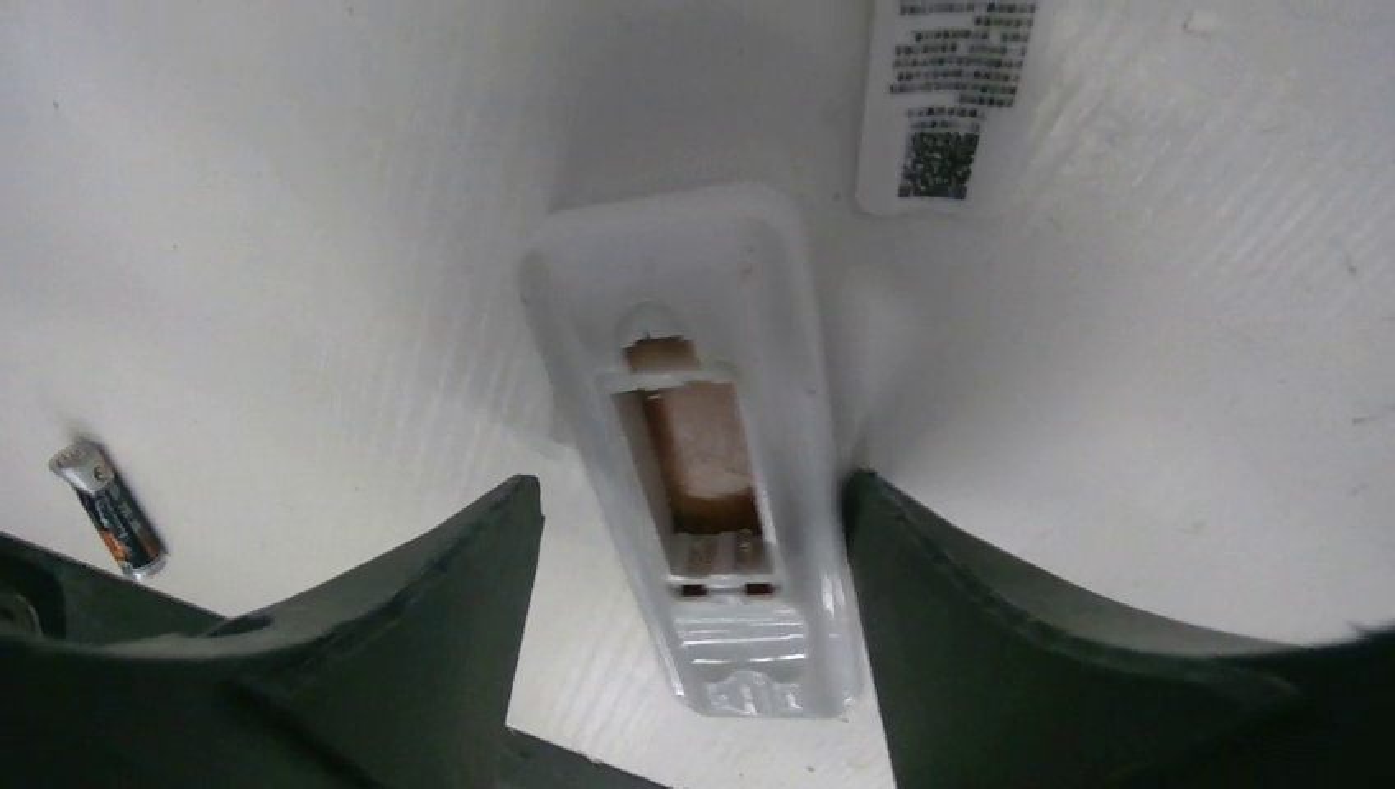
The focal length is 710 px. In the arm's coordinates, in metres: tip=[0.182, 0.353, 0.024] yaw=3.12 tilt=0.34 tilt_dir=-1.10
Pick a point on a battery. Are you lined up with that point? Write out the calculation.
Battery: pixel (79, 464)
Where the gripper would land: (693, 485)
Gap right in the picture ≈ -0.166 m
Gap up in the picture ≈ -0.018 m (measured parallel to the ground, though from here the point appears above the landing spot)
Picture right, in the arm's axes = (cos(yaw), sin(yaw)) = (cos(3.12), sin(3.12)) = (-1.000, 0.022)
Picture up, in the arm's axes = (-sin(yaw), cos(yaw)) = (-0.022, -1.000)
Move = gap right × picture right + gap up × picture up = -0.166 × (-1.000, 0.022) + (-0.018) × (-0.022, -1.000) = (0.166, 0.014) m
New position = tip + move = (0.182, 0.353) + (0.166, 0.014) = (0.348, 0.367) m
Distance to move = √(0.166² + 0.014²) = 0.167 m
Lined up (within 0.02 m)? 0.167 ≥ 0.02, so no
